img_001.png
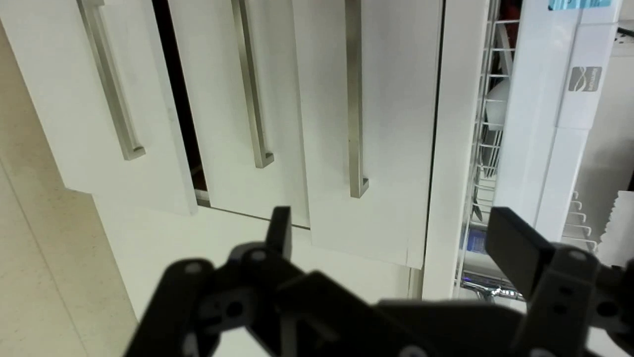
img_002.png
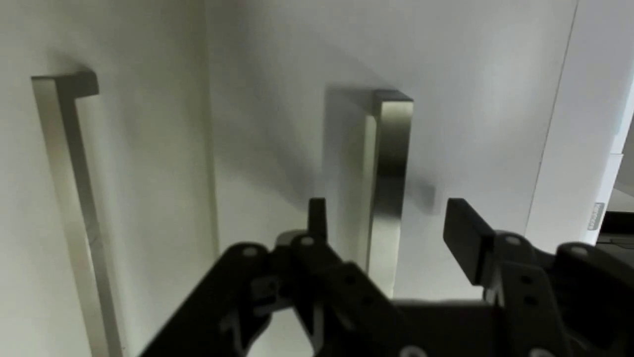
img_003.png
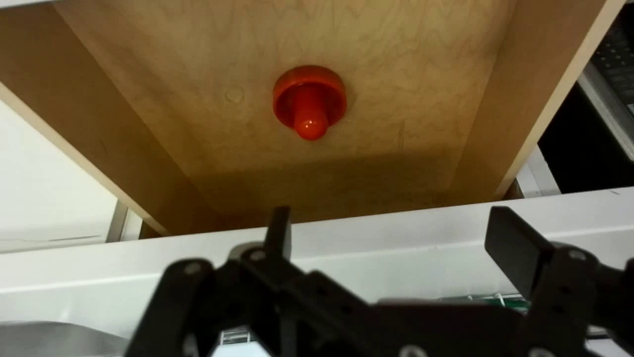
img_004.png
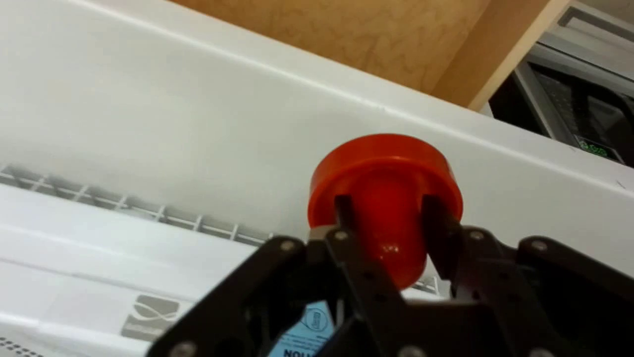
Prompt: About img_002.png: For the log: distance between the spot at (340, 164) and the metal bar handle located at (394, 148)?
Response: approximately 3.3 cm

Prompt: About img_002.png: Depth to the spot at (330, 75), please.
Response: approximately 16.5 cm

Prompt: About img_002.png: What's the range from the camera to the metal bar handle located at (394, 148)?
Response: approximately 15.4 cm

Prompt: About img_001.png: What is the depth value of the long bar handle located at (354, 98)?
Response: approximately 39.6 cm

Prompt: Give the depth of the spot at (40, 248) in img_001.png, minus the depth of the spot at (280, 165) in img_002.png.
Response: 76.6 cm

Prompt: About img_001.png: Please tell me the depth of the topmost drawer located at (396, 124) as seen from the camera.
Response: approximately 41.6 cm

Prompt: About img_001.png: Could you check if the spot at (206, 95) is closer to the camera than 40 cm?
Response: no

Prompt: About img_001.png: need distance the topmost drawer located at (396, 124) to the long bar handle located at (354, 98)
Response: approximately 5.9 cm

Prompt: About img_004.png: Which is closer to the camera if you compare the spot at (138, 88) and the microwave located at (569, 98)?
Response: the spot at (138, 88)

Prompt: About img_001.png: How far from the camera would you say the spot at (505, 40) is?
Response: approximately 50.1 cm

